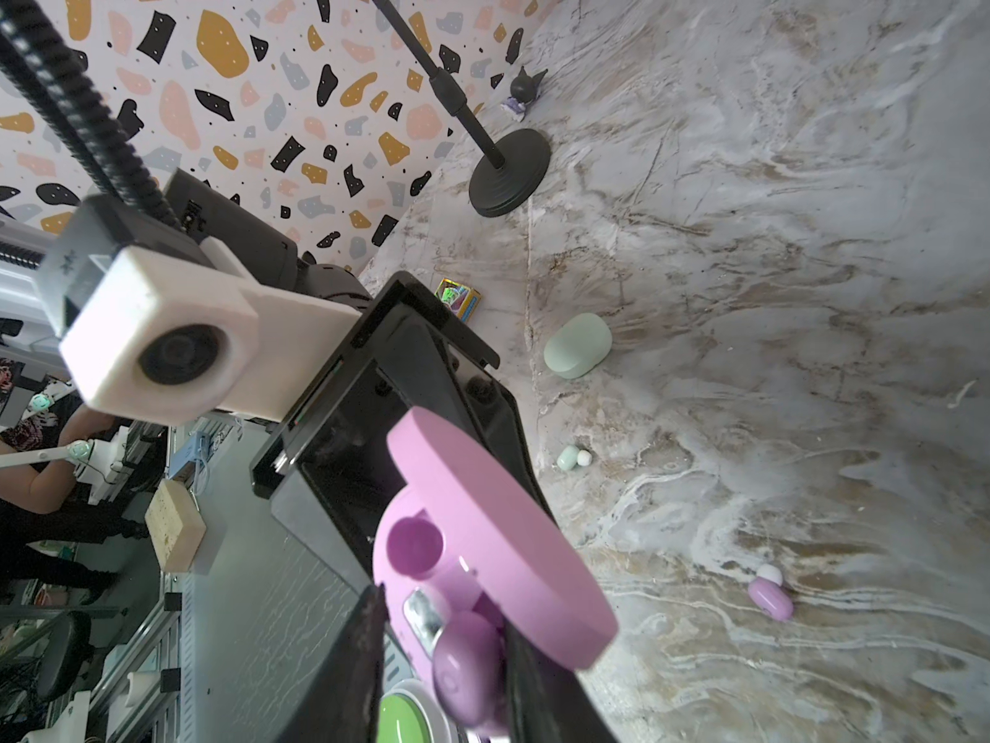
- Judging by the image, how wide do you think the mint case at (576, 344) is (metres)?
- Close to 0.059 metres.
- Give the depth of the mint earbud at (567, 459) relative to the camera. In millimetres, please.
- Roughly 341 millimetres from the viewpoint.
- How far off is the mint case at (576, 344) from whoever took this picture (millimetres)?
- The camera is 363 millimetres from the mint case at (576, 344).
